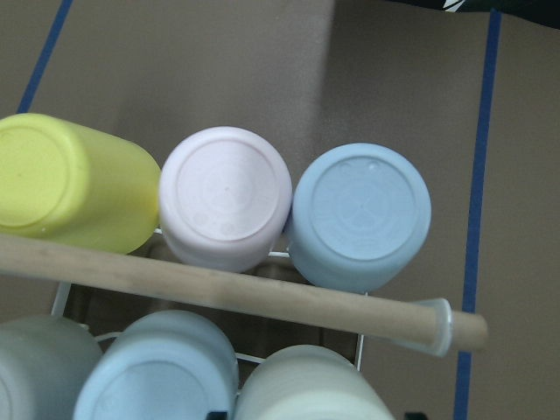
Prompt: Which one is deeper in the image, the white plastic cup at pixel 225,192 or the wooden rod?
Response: the white plastic cup

